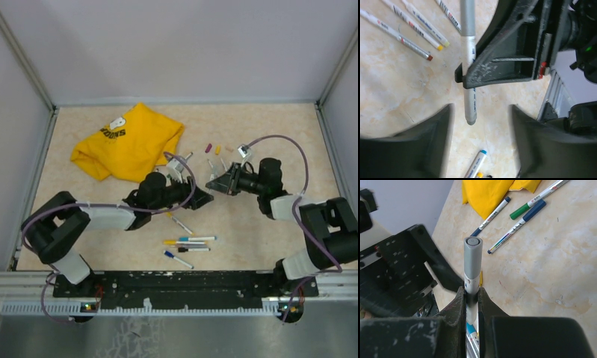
line length the thin white plastic pen at (472, 259) to pixel (583, 328) - 0.157m.
more distant of the thin white plastic pen at (472, 259) / pixel (367, 304) - Pixel (367, 304).
pixel (362, 228) depth (from camera) - 0.159m.
range to pixel (551, 194) - 0.233m.
